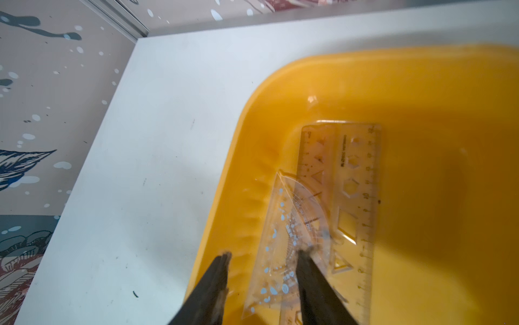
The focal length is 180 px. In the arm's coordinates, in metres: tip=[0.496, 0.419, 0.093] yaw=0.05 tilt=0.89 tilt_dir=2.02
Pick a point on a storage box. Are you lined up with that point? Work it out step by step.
Storage box: pixel (253, 112)
Spot straight below the gripper: (296, 251)
Error right in the picture ≈ -0.009 m
Error up in the picture ≈ 0.093 m
Picture right, in the arm's axes = (cos(yaw), sin(yaw)) = (cos(0.05), sin(0.05)) = (0.999, 0.050)
Picture up, in the arm's axes = (-sin(yaw), cos(yaw)) = (-0.050, 0.999)
Move = error right · picture right + error up · picture up = -0.009 · (0.999, 0.050) + 0.093 · (-0.050, 0.999) = (-0.014, 0.092) m
Goal = tip + move = (0.496, 0.419) + (-0.014, 0.092) = (0.482, 0.511) m
Distance to move = √((-0.014)² + 0.092²) = 0.093 m
Lined up (within 0.02 m)? 0.093 ≥ 0.02, so no
